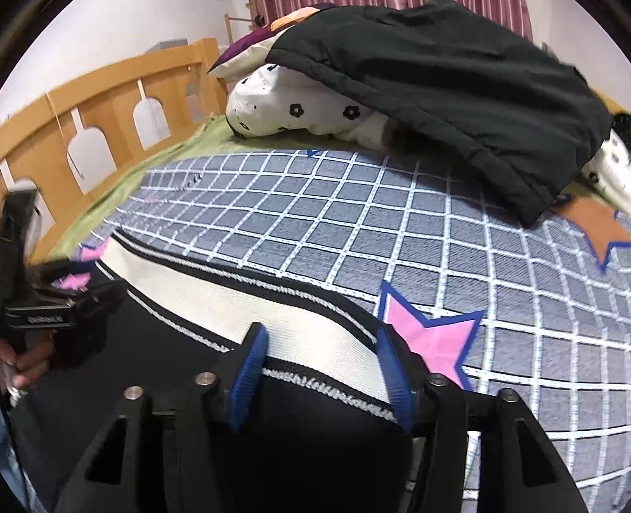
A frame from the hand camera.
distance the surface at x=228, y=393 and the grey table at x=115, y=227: Not in frame.
Is the surface at x=322, y=282 less than 20 inches away from where the picture was taken? Reply YES or NO. YES.
Checking: how far is the pink star at x=434, y=336 from the surface at x=378, y=305? 1.8 inches.
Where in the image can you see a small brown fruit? No small brown fruit in this image.
